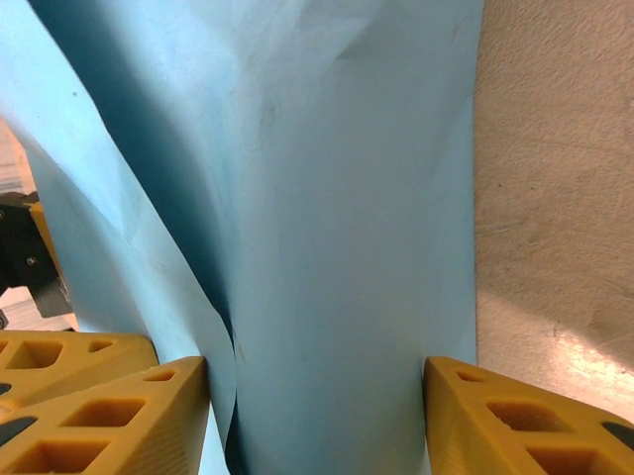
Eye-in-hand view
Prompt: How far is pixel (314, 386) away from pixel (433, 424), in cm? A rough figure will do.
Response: 3 centimetres

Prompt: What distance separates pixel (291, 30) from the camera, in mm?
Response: 76 millimetres

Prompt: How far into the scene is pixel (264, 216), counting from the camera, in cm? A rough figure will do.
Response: 8 centimetres

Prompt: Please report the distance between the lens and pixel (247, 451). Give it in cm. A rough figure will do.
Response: 9 centimetres

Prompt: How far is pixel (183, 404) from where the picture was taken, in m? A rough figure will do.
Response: 0.08 metres

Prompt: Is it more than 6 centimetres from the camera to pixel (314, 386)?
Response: Yes

